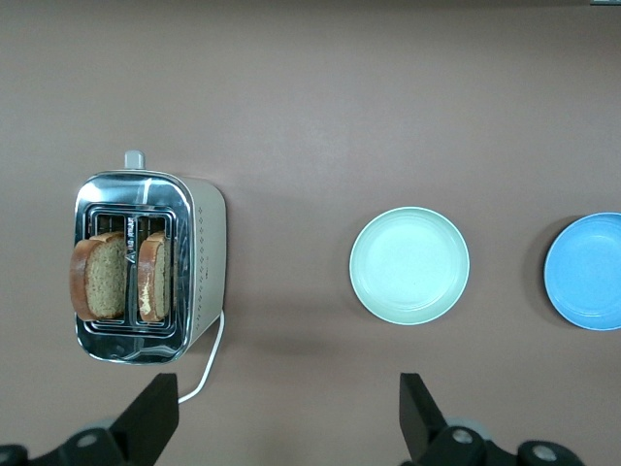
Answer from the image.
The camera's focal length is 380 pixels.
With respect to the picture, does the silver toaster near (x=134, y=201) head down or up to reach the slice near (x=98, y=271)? Down
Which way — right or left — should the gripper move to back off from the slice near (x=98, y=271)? Right
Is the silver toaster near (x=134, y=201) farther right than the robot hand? Nope
